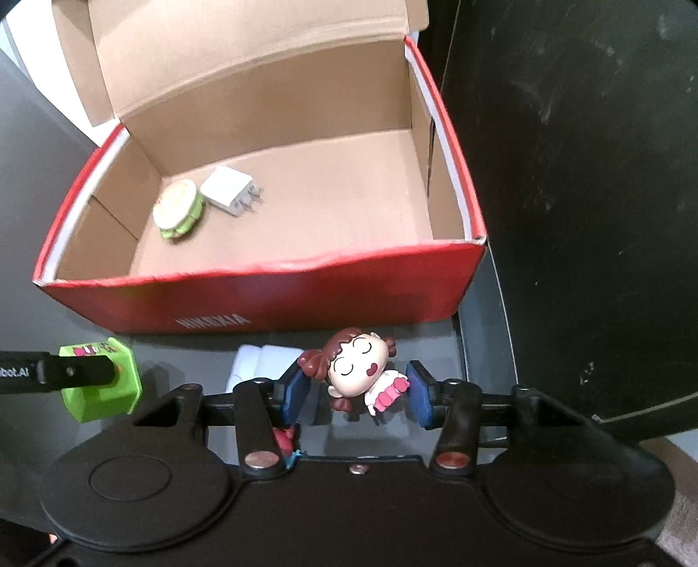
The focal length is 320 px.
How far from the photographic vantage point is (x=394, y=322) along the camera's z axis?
21.5 cm

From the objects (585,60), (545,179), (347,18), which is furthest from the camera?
(347,18)

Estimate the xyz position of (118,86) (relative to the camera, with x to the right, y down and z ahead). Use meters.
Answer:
(-0.239, -0.206, 0.201)

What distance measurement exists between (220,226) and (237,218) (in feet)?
0.057

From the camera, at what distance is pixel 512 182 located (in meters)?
0.200

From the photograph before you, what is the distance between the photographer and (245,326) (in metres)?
0.206

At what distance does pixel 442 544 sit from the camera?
0.128 feet

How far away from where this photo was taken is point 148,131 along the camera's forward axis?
9.79 inches

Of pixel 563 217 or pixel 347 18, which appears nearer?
pixel 563 217

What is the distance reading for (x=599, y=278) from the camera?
120 mm

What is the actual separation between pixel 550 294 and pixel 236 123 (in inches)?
11.84

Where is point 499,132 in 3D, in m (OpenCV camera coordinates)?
(0.101, -0.124, 0.212)

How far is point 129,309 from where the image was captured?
16.6 cm

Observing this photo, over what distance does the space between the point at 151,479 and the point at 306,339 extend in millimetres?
176

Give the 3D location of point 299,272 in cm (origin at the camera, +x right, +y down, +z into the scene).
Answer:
(-2.6, -1.0, 13.1)

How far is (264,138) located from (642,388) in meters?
0.349

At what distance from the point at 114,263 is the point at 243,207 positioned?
13.5cm

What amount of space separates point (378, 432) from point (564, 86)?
225 mm

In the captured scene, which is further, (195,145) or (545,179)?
(195,145)

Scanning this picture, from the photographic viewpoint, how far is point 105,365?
0.452ft

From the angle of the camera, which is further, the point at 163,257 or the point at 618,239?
the point at 163,257

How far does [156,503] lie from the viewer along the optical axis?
0.130 ft

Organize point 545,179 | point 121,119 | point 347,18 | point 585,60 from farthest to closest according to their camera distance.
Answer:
point 121,119 > point 347,18 > point 545,179 > point 585,60
